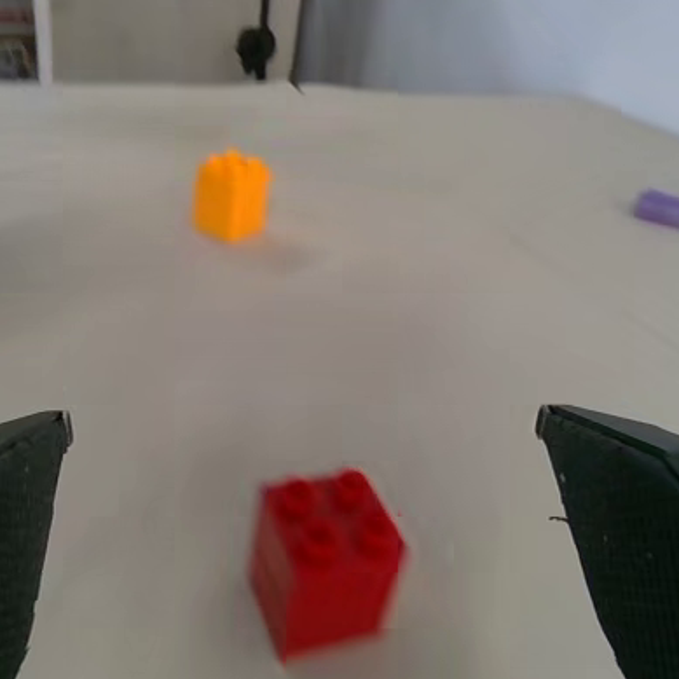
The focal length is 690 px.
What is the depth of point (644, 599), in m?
0.08
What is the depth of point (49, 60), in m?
1.09
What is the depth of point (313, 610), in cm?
16.9
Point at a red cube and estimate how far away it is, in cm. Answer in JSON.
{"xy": [327, 555], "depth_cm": 16.1}
